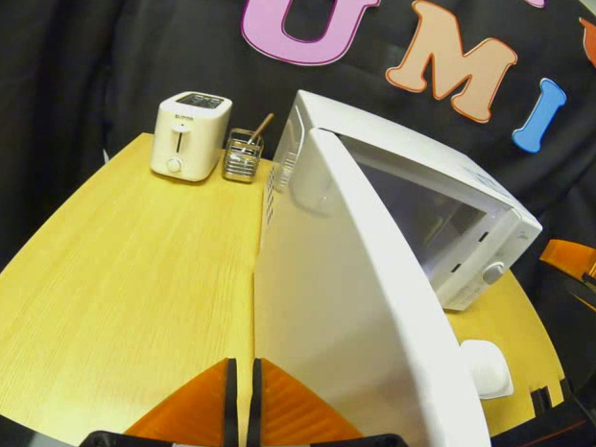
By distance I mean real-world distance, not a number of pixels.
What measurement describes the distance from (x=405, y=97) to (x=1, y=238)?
97.8 centimetres

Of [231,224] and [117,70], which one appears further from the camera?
[117,70]

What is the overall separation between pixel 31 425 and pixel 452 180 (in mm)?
563

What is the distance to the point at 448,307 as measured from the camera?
49.9 cm

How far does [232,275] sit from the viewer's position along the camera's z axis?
41.9 cm

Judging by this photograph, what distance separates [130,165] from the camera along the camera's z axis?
56.4 centimetres

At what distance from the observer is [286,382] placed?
0.380 ft

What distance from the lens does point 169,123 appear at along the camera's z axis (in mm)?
496

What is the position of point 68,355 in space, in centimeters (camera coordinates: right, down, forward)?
(-23.1, 15.7, 22.3)

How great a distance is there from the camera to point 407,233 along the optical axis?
0.568 meters

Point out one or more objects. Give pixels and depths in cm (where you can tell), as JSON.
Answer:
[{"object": "white plate", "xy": [488, 366], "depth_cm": 40.7}, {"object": "open microwave door", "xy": [365, 313]}]

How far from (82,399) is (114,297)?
0.492 ft

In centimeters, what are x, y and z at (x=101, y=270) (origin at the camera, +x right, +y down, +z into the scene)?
(-25.1, 6.9, 33.1)

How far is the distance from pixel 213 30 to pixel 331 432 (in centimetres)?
84.1

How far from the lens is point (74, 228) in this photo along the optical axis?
366 millimetres

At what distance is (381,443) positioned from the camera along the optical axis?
6.7 cm

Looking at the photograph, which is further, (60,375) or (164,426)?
(60,375)
